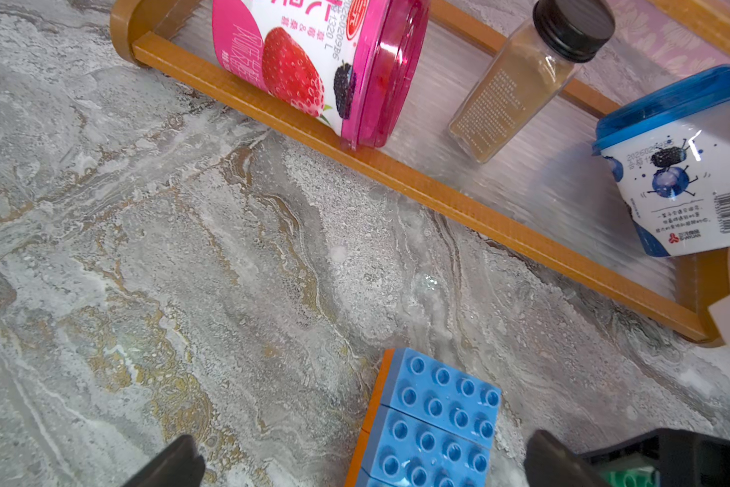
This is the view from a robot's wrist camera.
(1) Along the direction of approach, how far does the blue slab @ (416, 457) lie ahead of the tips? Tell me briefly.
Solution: Around 5 centimeters forward.
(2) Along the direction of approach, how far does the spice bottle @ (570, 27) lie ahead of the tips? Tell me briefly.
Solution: Around 14 centimeters forward.
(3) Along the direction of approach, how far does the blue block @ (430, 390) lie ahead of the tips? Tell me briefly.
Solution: Around 7 centimeters forward.
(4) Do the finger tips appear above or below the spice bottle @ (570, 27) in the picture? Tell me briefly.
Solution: The finger tips appear below the spice bottle @ (570, 27) in the picture.
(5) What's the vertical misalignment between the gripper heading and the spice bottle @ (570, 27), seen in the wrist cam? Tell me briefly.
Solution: Nudge it 11 centimeters up.
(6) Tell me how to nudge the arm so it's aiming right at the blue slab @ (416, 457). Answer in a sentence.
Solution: 3 centimeters to the right and 8 centimeters down should do it.
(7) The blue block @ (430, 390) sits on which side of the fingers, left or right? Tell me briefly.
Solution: Confirmed: right.
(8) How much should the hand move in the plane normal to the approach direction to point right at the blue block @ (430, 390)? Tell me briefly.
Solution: Shift 4 centimeters to the right and 6 centimeters down.
